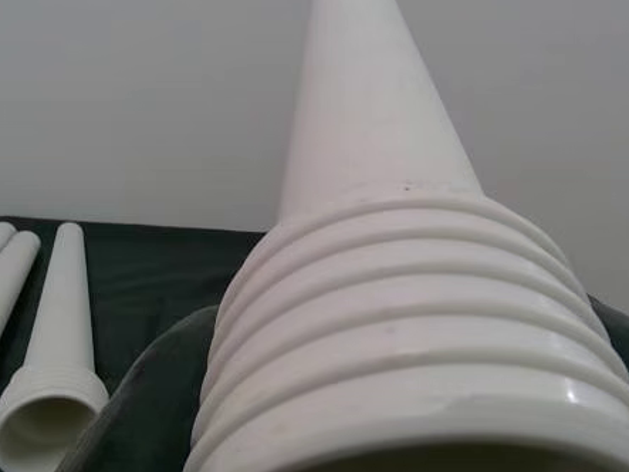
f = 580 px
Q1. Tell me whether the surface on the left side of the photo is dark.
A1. Yes, the surface on the left is dark.

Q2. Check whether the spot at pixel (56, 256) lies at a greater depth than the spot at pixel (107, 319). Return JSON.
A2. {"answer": true}

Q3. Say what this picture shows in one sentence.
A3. A white tapered tube with a ribbed, open end fills much of the view, with similar white tubes lying on a dark surface to the left and a plain grey background behind.

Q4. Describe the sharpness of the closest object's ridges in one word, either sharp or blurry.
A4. Sharp

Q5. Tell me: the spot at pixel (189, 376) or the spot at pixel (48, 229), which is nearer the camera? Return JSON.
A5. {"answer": "spot at pixel (189, 376)"}

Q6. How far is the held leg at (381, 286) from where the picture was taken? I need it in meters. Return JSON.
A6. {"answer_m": 0.056}

